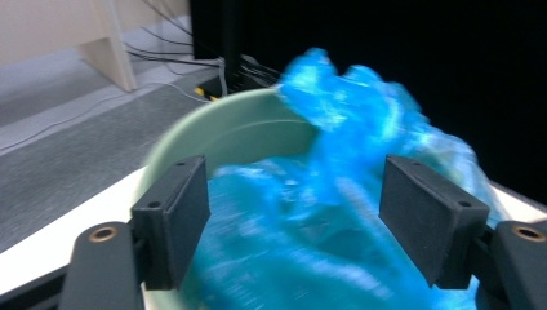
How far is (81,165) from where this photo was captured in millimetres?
1195

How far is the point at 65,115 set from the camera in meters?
1.395

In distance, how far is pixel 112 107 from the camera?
147.4 centimetres

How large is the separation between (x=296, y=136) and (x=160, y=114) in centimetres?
137.3

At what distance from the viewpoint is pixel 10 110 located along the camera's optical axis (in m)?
1.382

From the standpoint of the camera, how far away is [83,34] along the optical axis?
127.4cm

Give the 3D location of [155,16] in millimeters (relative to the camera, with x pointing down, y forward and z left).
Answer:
(-733, 1465, 621)

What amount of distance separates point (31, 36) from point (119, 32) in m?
0.348

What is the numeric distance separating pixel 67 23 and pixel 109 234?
1.544 m

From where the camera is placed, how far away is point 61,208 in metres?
1.046

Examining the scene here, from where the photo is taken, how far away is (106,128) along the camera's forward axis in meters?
1.365

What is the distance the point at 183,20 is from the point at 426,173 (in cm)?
171.0

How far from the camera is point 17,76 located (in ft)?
5.137

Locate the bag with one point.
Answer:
(348, 110)

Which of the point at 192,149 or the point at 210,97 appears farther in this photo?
the point at 210,97

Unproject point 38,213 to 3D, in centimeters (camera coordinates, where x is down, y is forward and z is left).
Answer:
(21.4, 101.9, 86.4)

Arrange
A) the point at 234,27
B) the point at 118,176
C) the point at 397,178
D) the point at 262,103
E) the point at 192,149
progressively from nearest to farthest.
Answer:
the point at 397,178 < the point at 192,149 < the point at 262,103 < the point at 118,176 < the point at 234,27

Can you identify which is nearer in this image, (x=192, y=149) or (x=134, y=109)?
(x=192, y=149)
